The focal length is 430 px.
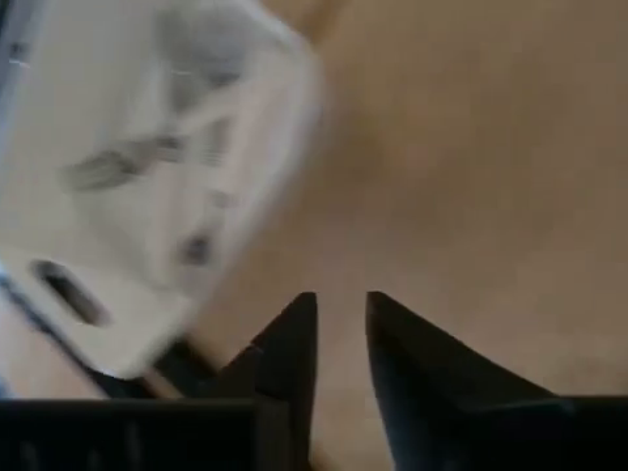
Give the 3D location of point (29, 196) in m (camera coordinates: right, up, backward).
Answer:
(-0.163, 0.022, -0.238)

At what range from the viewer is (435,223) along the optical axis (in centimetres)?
22.5

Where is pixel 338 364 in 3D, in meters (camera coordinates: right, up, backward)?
(0.015, -0.078, -0.257)

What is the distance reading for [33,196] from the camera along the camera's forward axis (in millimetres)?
240

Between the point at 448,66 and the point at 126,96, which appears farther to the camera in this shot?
the point at 126,96

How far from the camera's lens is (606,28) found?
0.188 m

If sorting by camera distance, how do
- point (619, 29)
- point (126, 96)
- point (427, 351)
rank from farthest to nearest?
point (126, 96) > point (619, 29) > point (427, 351)

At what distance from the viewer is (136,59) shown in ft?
0.793

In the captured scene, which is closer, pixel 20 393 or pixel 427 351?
pixel 427 351

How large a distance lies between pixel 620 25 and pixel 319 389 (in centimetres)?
24.1

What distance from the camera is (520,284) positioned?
0.708 ft

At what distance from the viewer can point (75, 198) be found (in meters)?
0.261

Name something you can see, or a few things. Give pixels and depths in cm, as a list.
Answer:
- white tub [145,170]: 27.8 cm

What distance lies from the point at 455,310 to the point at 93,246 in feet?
0.725

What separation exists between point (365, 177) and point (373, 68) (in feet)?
0.186

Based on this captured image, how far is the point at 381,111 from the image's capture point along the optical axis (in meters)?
0.226

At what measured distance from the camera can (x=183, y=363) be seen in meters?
0.288

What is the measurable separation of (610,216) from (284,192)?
16.5 cm
